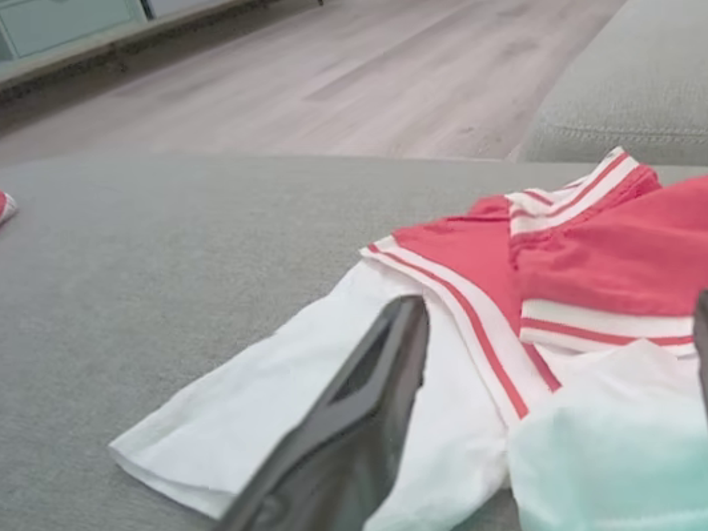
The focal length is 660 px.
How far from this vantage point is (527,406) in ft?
0.631

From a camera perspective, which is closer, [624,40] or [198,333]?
[198,333]

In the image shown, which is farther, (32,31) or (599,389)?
(32,31)

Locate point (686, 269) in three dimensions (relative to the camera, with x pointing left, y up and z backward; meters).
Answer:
(-0.115, -0.002, -0.213)

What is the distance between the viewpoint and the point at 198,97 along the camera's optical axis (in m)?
2.105

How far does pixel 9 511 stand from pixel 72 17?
2.248 m

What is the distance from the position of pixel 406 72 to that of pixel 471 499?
188.7cm

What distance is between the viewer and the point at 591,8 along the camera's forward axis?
2.229 m

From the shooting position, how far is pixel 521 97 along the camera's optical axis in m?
1.586

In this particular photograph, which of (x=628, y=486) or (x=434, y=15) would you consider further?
(x=434, y=15)

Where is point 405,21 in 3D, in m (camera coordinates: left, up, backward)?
(-0.189, 0.920, -2.519)

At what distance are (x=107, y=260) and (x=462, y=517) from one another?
0.269 m

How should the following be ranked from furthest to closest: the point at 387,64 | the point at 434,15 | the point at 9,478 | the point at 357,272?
the point at 434,15, the point at 387,64, the point at 357,272, the point at 9,478

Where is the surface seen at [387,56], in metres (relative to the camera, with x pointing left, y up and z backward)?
(-0.107, 0.667, -2.146)

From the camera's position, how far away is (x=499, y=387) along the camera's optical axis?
20.6cm

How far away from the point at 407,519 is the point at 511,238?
0.409 feet

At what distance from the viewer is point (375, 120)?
1.655 meters

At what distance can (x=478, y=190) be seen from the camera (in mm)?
364

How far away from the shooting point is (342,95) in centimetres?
187.8

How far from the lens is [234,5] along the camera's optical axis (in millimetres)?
3233

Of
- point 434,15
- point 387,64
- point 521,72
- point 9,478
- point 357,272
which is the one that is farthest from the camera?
point 434,15

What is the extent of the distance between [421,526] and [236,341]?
13.3 cm

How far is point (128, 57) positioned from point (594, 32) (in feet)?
5.705
